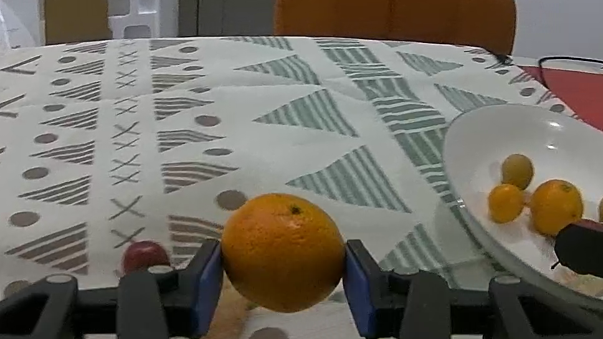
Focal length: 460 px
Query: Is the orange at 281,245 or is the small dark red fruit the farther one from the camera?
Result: The small dark red fruit is farther.
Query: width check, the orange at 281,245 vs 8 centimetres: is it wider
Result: no
